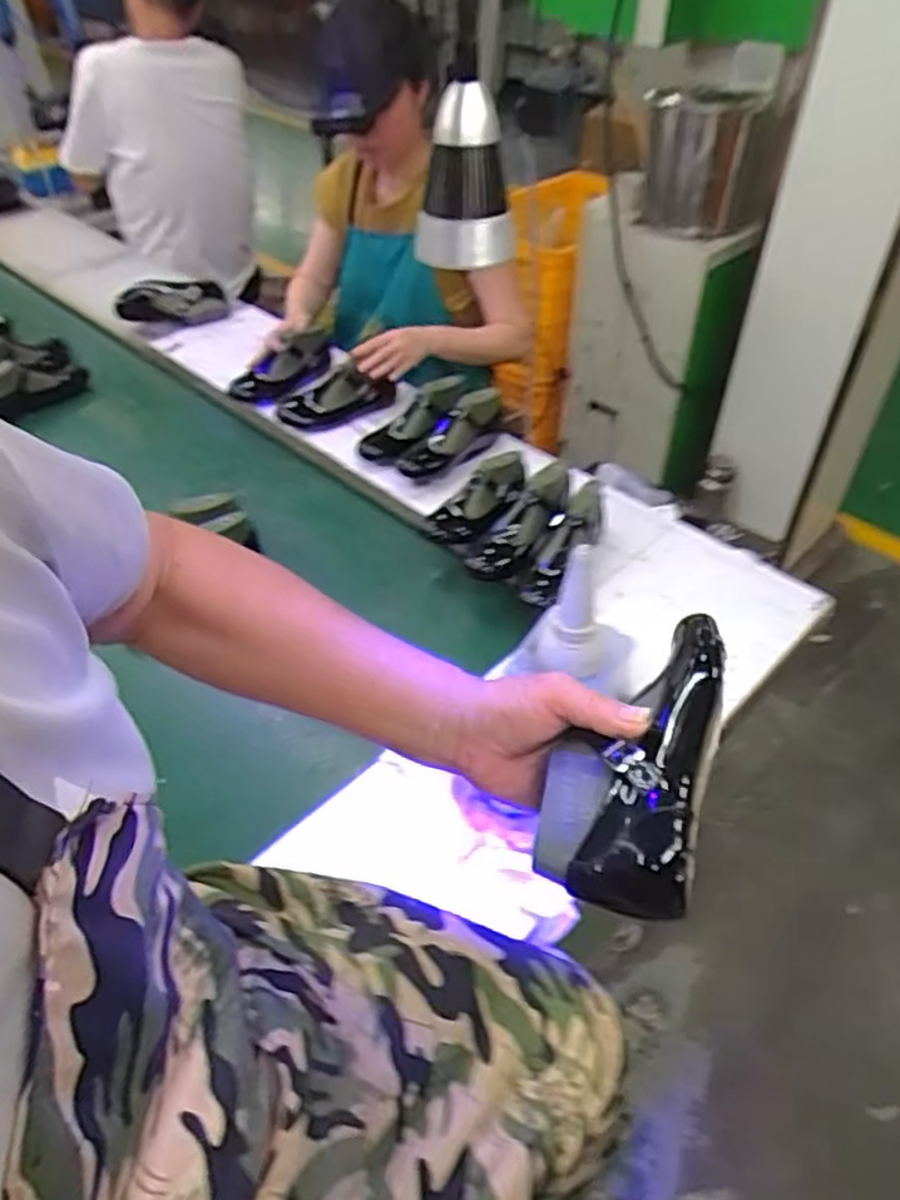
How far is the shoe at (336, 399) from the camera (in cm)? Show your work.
Edges: (283, 424), (388, 380)
Physical size across the line of sight ~ 20.4 cm
Size in the image = sqrt((388 - 283)**2 + (424 - 380)**2) = 114 px
Focal length ~ 800 px
Distance = focal length * physical size / size in the image = 800 * 20.4 / 114 = 143.2 cm
